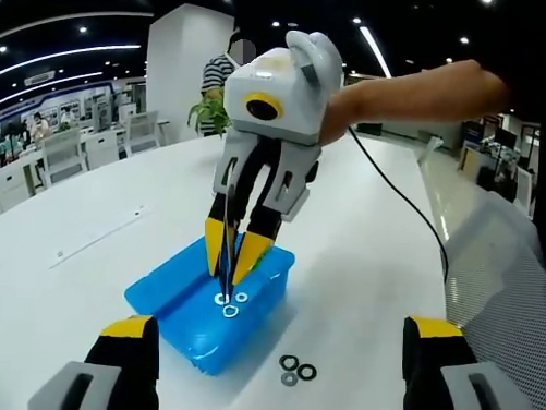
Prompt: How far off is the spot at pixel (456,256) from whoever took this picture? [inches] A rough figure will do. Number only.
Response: 13

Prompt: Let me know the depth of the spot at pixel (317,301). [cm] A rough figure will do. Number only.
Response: 27

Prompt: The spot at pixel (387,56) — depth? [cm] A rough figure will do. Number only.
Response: 402

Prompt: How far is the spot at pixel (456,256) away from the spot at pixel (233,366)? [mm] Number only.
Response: 423

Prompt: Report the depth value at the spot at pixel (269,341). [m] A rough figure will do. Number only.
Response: 0.21

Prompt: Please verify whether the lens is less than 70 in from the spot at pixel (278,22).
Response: No.

